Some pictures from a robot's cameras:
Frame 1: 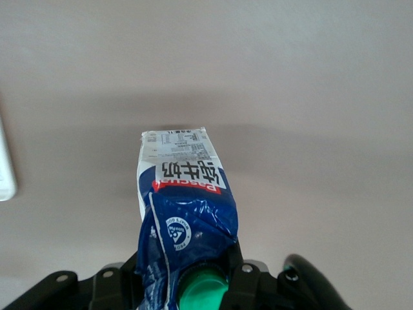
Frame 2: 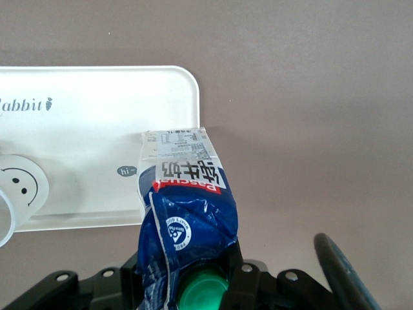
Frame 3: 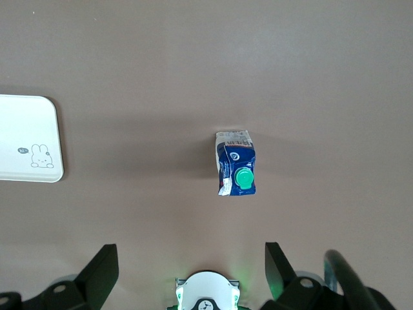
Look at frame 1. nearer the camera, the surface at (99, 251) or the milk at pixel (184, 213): the milk at pixel (184, 213)
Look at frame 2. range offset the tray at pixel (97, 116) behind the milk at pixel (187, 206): 204 mm
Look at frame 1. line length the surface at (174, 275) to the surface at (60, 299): 48 mm
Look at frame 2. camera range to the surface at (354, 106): 366 mm
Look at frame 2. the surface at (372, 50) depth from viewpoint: 347 mm
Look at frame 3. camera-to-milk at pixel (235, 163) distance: 423 mm
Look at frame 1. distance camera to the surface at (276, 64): 348 mm
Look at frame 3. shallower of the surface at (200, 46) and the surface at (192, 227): the surface at (200, 46)
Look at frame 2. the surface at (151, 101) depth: 328 mm
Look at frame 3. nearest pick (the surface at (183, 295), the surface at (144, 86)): the surface at (144, 86)
